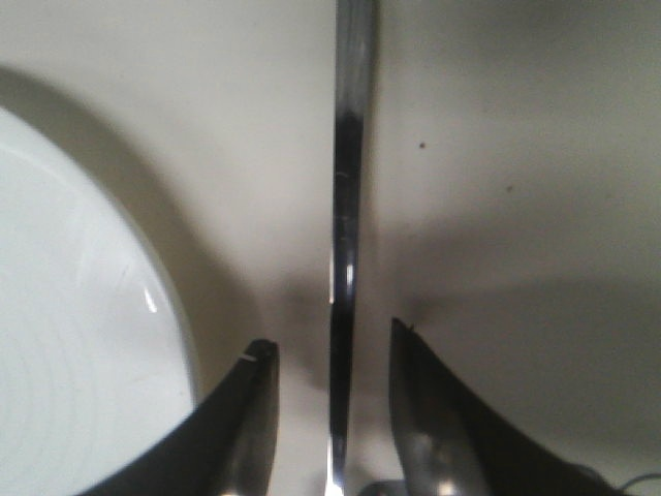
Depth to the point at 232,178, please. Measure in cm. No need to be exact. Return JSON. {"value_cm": 14}
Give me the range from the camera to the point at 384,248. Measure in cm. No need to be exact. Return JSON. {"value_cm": 13}
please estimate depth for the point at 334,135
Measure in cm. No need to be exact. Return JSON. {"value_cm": 13}
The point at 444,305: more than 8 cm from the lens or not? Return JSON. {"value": true}
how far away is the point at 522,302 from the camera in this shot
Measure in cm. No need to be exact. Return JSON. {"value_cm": 13}
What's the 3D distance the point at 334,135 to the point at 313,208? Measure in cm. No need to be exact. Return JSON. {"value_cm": 2}
